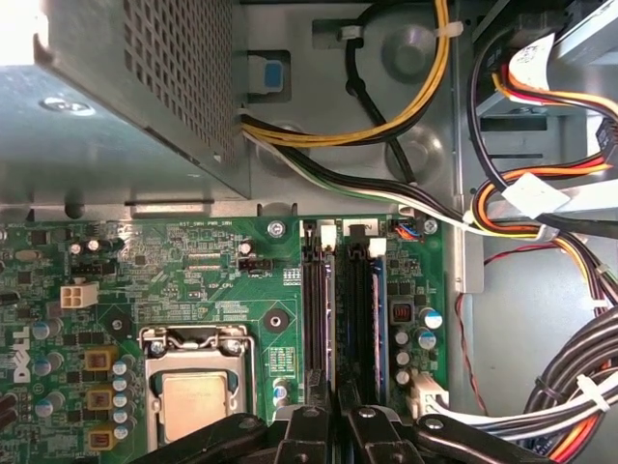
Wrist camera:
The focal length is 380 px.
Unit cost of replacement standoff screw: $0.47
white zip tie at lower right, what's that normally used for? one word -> bundling
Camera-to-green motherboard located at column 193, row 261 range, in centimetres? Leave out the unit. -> 18.1
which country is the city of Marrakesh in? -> Morocco
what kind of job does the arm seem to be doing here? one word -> assembly
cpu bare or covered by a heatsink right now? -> bare, no heatsink
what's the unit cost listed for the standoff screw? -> $0.47
